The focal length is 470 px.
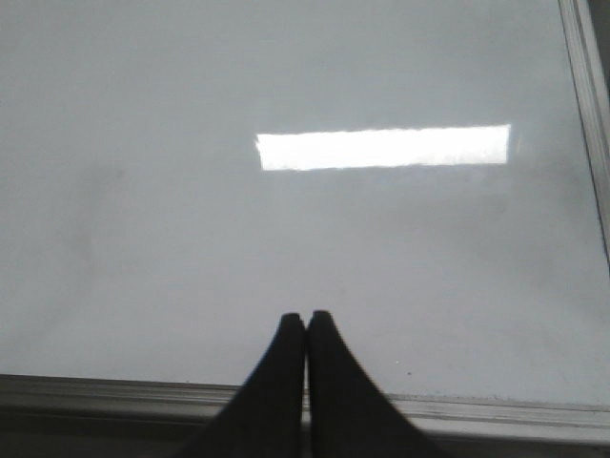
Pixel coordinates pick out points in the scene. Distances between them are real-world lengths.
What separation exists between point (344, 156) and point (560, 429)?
0.654ft

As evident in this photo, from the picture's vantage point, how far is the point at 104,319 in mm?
297

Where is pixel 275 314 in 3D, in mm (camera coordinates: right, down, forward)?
(-20, 58, 286)

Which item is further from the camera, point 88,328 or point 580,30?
point 580,30

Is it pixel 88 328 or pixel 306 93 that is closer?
pixel 88 328

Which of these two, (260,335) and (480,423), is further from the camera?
(260,335)

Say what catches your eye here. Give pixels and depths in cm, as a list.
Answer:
- whiteboard (144, 239): 31.2 cm

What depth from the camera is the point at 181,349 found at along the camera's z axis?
28.5 centimetres

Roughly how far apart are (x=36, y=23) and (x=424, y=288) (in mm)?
367

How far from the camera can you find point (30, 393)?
11.11 inches

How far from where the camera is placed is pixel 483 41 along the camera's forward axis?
0.33m

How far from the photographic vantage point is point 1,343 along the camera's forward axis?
299mm

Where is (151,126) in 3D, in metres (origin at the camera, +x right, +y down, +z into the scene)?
(-0.115, -0.067, 0.341)

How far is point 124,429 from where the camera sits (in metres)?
0.29

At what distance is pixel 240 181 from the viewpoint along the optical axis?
1.047 ft

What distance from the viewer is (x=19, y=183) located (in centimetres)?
33.7

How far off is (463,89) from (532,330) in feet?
0.54

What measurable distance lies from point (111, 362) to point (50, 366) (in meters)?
0.04
